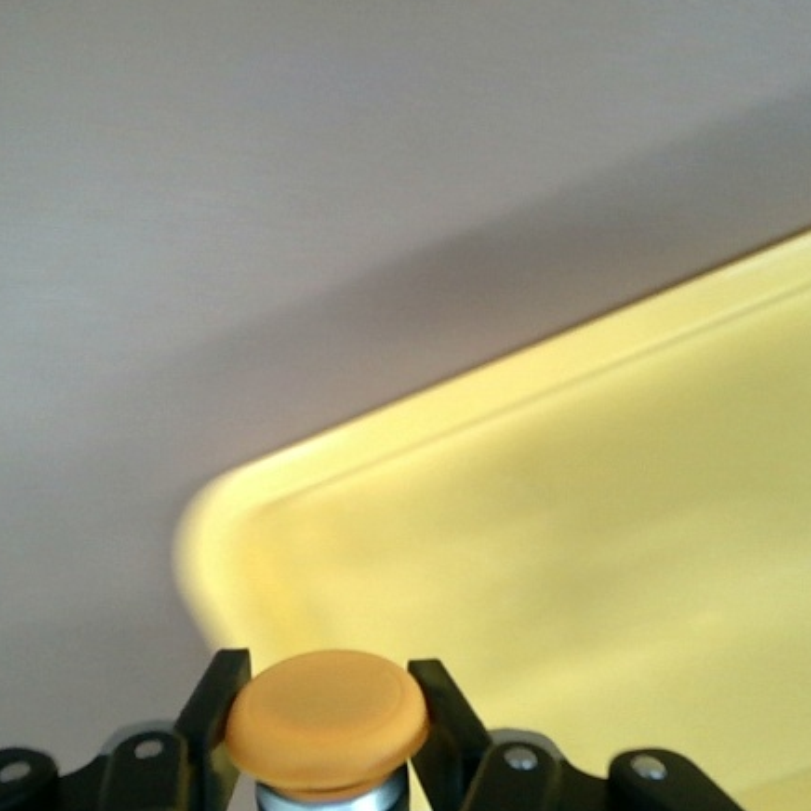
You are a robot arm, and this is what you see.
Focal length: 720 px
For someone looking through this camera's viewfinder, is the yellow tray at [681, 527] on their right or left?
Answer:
right
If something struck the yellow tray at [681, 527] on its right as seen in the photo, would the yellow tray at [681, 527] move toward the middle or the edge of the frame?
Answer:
the middle
